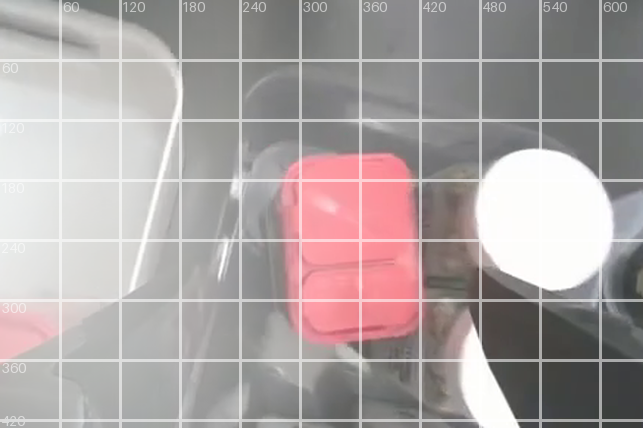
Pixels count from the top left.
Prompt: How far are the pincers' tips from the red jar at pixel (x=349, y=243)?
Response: ~5.7 centimeters

